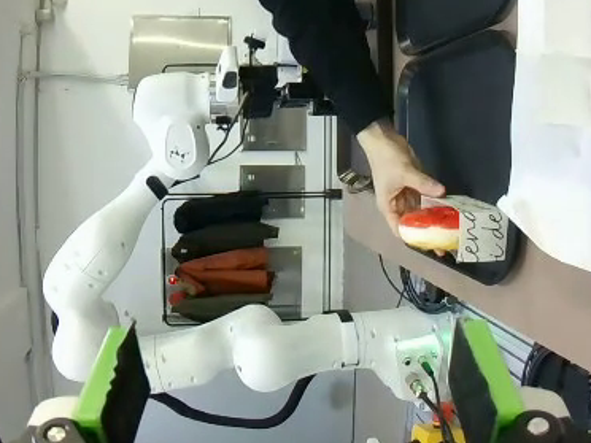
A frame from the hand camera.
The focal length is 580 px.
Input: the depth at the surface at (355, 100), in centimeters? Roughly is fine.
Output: 71 cm
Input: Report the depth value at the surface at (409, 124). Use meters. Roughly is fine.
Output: 0.78 m
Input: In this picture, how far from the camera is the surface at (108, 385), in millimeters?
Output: 119 mm
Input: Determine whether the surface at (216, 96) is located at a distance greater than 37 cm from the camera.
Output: yes
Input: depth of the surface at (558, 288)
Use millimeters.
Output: 468 mm
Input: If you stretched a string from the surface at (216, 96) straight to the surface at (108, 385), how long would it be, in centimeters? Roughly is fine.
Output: 80 cm
